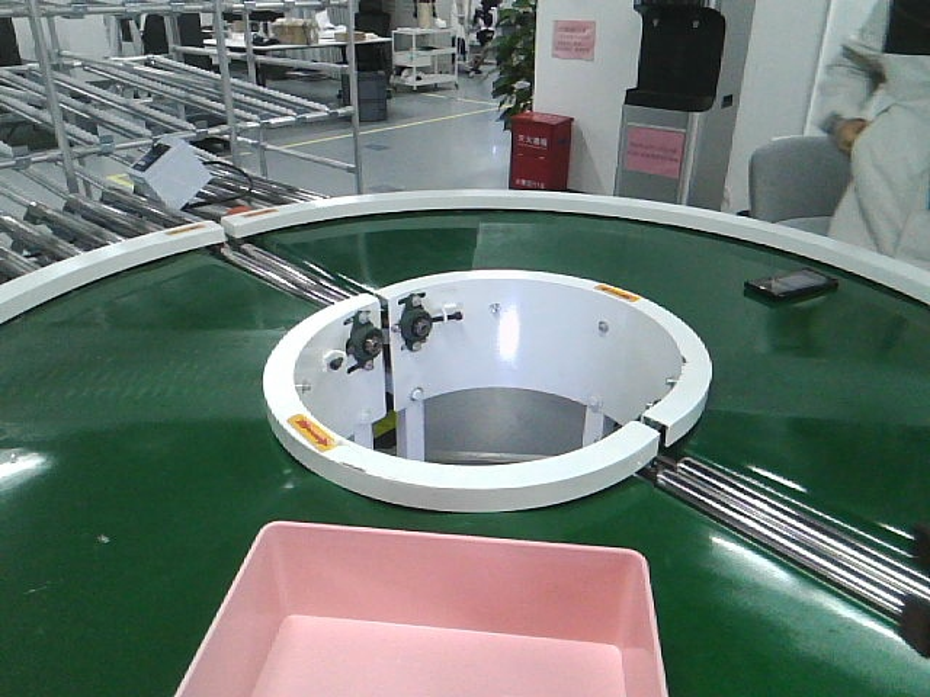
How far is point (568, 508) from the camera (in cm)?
78.1
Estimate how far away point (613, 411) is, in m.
1.270
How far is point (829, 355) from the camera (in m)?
1.104
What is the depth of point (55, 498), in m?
0.802
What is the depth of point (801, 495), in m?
0.812
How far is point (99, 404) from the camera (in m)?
0.973
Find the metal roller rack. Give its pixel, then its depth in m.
(225, 111), 2.438 m
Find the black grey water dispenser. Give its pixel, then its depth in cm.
(679, 134), 327.4 cm
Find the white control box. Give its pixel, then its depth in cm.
(172, 173), 191.1 cm
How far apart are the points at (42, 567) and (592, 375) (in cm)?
88.1
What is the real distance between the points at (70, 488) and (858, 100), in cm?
160.3
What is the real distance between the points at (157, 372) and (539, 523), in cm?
62.5
